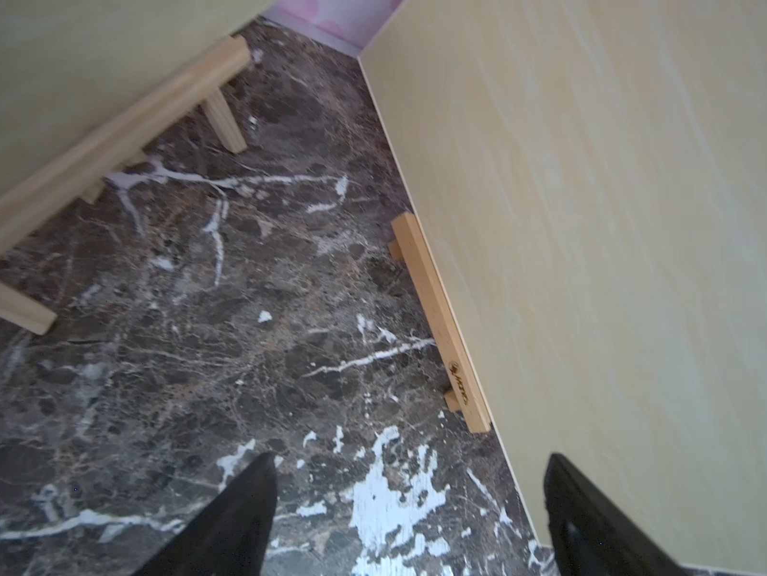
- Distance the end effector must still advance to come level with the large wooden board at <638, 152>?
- 0.138 m along the approach axis.
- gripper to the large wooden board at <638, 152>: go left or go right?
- Right for the large wooden board at <638, 152>.
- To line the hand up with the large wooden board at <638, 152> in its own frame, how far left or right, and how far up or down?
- It's 0.134 m to the right and 0.069 m up in the gripper's frame.
